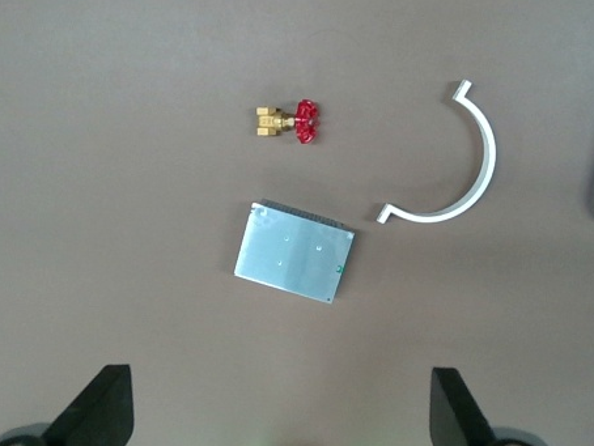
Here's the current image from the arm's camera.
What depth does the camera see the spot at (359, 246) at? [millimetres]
Estimated at 661 mm.
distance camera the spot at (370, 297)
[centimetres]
67.7 cm, roughly.
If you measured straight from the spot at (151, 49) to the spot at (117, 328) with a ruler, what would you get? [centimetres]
Around 38.3 cm.
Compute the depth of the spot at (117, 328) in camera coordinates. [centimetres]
Depth: 72.2 cm.
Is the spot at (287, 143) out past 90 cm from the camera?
No
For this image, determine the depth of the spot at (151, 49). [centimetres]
It's roughly 62.3 cm from the lens.
